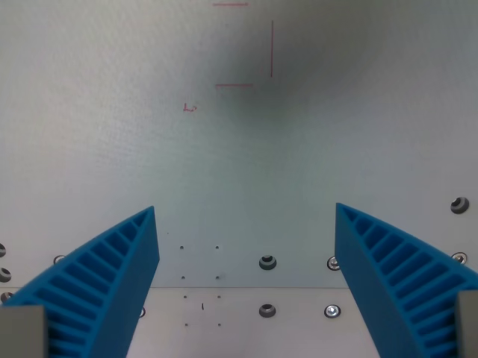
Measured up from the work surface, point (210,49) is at 0.000 m.
